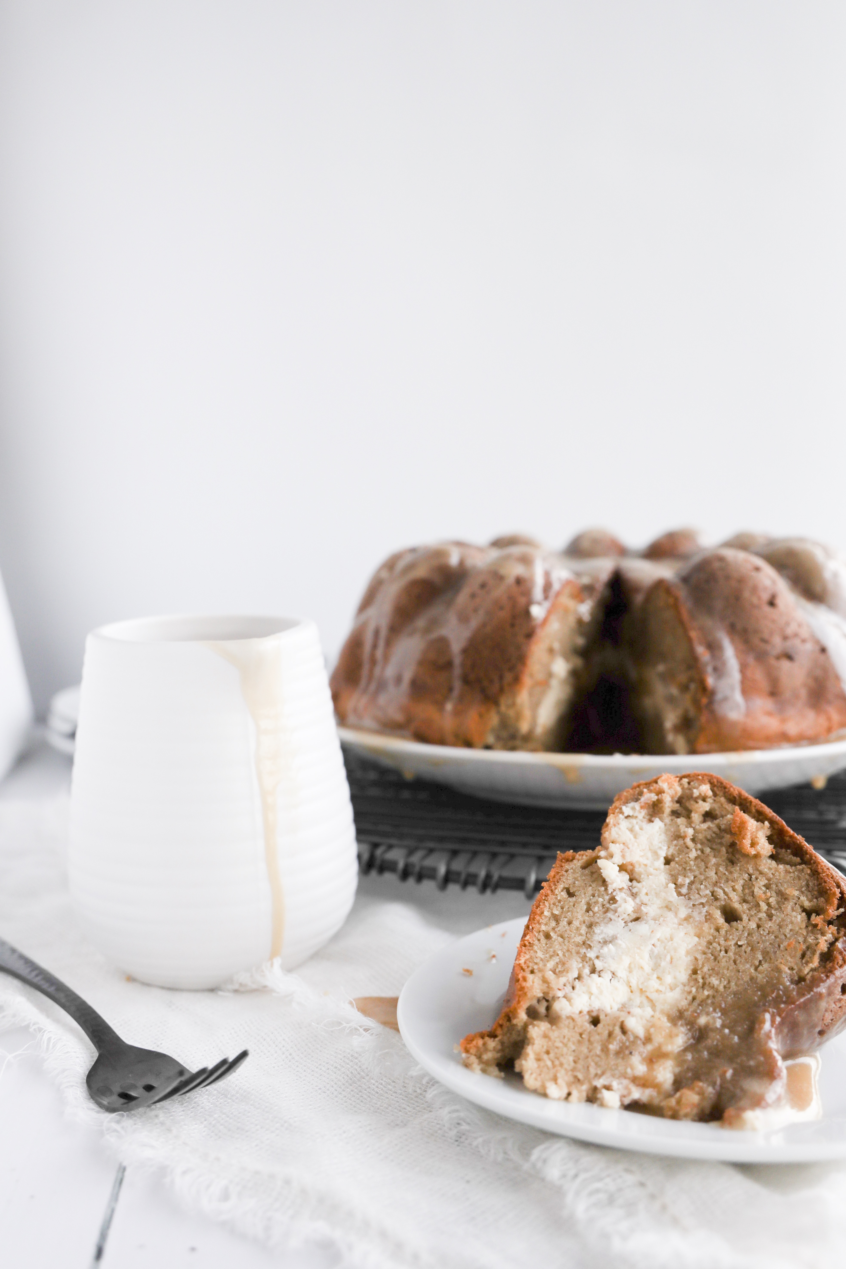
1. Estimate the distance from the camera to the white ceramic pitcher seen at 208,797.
Depth: 42 centimeters.
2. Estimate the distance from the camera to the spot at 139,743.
Depth: 42 centimeters.
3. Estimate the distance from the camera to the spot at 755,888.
Depth: 39 centimeters.
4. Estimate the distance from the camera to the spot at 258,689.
Depth: 42 centimeters.
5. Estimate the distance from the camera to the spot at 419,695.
Depth: 58 centimeters.
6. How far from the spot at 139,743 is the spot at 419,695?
I'd say 18 centimeters.
